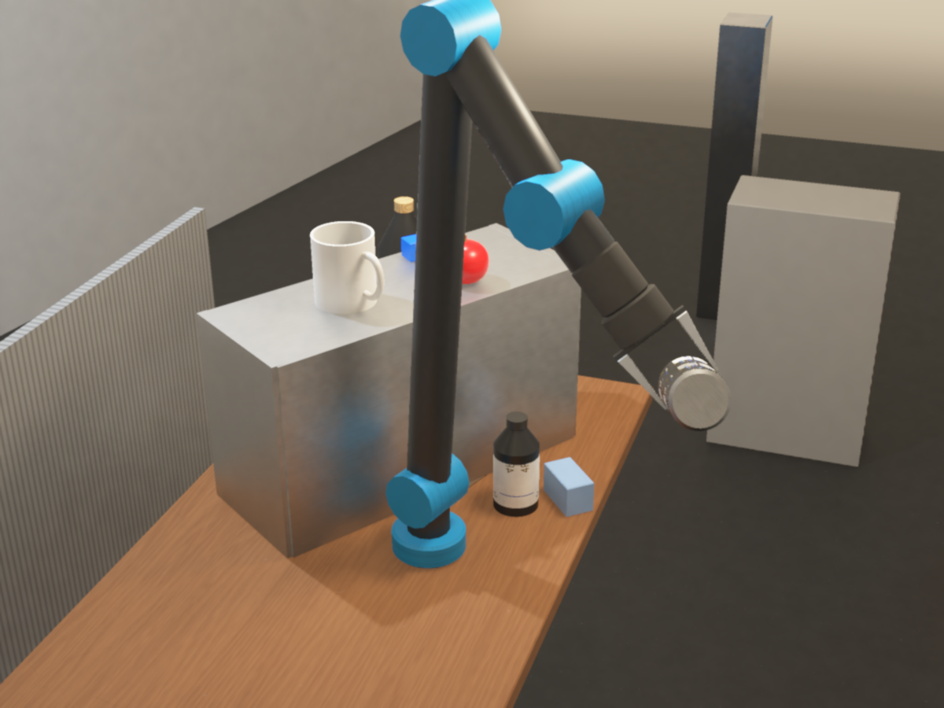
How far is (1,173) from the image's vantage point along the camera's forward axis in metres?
4.341

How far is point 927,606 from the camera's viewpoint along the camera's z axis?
3.197 metres

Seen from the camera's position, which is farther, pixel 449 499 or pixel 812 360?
pixel 812 360

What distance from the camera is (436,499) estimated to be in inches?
68.13

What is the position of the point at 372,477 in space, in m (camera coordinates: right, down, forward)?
(-0.137, 0.169, 1.834)

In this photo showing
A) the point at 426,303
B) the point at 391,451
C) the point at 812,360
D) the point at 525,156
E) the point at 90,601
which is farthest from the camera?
the point at 812,360

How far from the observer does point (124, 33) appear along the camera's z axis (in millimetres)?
4680

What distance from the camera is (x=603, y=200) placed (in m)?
1.450

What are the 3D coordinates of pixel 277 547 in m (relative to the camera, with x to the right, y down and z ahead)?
(-0.264, 0.262, 1.813)

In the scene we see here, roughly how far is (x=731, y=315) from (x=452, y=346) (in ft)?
7.056

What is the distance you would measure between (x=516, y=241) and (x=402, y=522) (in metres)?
0.476

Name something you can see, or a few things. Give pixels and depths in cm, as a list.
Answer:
- can (695, 393): 139.7 cm
- mug (345, 267): 176.6 cm

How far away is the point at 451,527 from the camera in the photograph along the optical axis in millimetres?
1800

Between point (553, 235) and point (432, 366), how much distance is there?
1.013 feet

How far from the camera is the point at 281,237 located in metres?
5.247

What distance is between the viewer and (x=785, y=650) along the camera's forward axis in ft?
10.025

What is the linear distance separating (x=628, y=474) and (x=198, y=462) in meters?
1.556
